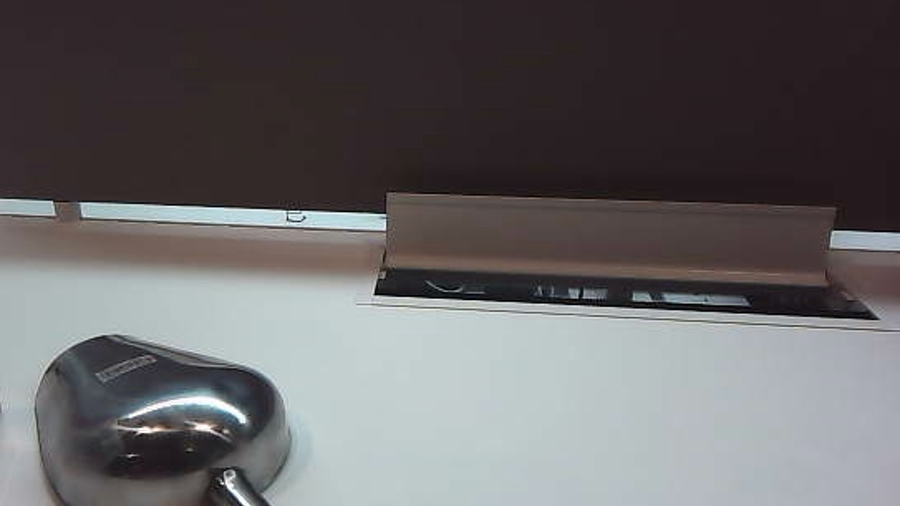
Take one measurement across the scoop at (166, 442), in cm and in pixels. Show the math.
Actual size ≈ 13.3 cm
Endpoints: (37, 416), (281, 466)
Size in the image = √((281 - 37)² + (466 - 416)²) = 249 px
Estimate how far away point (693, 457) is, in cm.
40.6
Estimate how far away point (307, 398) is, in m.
0.45
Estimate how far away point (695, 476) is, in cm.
38.9
